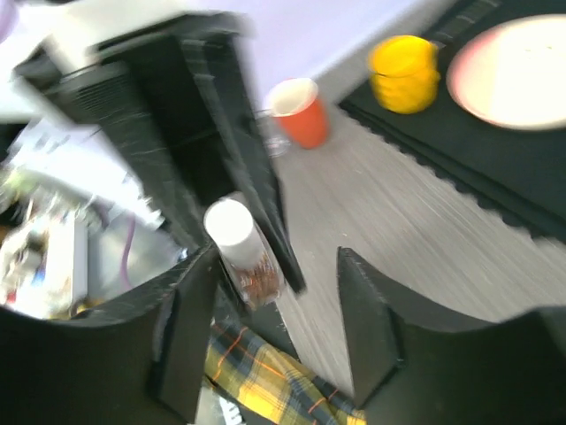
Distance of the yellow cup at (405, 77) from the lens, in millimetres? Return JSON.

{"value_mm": 506}

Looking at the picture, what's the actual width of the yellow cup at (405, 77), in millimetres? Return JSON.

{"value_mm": 100}

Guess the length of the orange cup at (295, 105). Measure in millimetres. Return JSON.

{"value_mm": 121}

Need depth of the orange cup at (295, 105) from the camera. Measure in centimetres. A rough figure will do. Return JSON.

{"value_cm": 59}

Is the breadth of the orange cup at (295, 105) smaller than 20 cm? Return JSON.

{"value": true}

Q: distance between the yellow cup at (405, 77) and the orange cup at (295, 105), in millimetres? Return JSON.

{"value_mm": 179}

